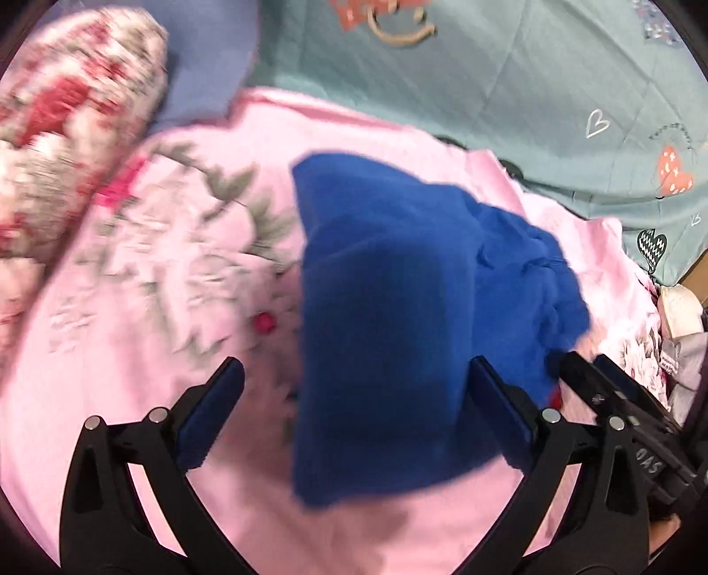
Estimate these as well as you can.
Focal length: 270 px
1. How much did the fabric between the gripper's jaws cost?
The photo can't tell.
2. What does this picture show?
A folded blue piece of fabric lies on a pink floral cloth between the black jaws of a gripper, with other patterned fabrics around it.
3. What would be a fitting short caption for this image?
Gripper over folded blue fabric
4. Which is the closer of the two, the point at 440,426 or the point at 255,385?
The point at 440,426 is nearer.
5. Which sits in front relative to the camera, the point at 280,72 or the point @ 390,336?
Should be the point @ 390,336.
